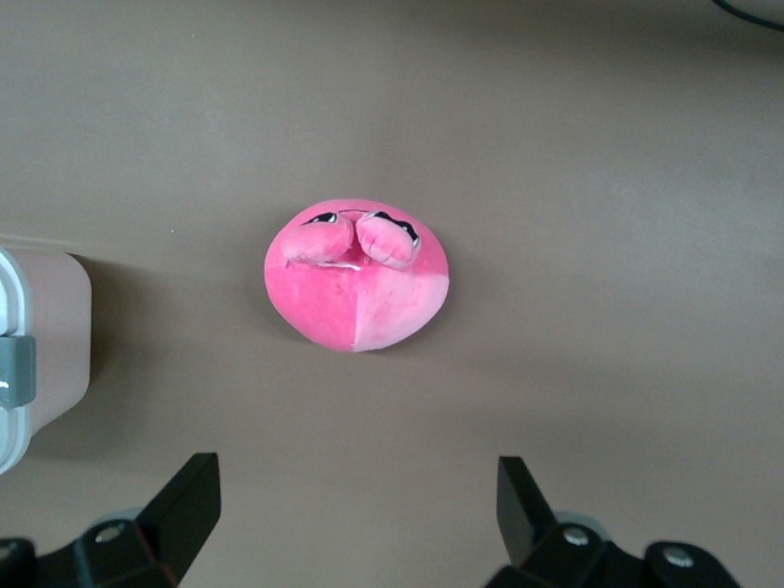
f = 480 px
The physical width of the toy comes out to 18.4 centimeters.
The clip lies at roughly 40.1 centimeters from the camera.
